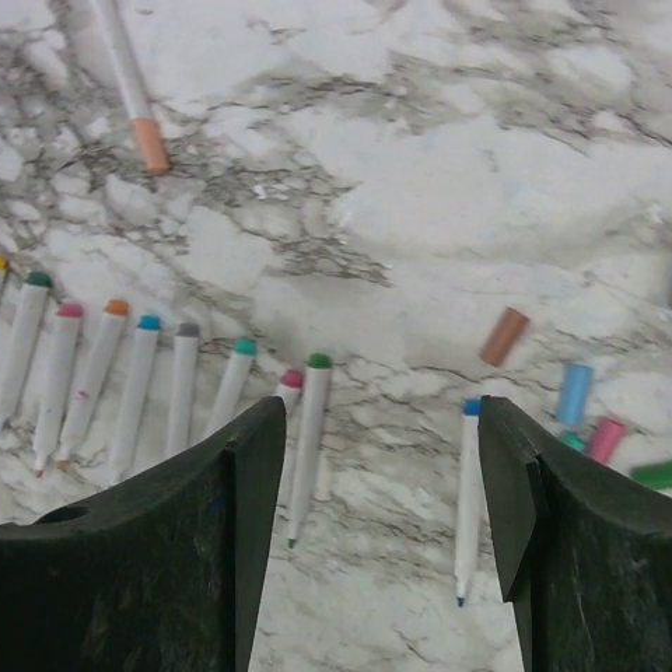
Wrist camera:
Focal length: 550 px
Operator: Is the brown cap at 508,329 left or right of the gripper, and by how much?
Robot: Right: 6.0 centimeters.
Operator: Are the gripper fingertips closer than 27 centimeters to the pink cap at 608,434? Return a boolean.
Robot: True
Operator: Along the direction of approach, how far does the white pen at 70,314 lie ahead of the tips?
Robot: Roughly 14.3 centimeters.
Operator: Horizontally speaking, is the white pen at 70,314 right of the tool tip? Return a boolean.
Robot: False
